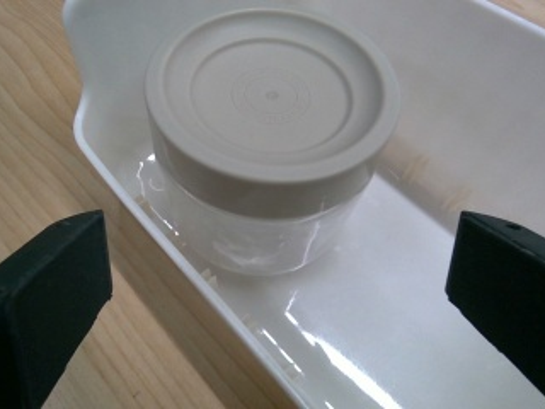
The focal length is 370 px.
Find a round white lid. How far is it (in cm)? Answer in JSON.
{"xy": [271, 87], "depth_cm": 12.1}
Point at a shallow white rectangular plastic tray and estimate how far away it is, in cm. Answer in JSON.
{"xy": [351, 326], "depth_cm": 16.5}
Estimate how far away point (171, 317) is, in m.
0.166
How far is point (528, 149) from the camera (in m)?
0.153
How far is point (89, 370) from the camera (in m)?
0.154
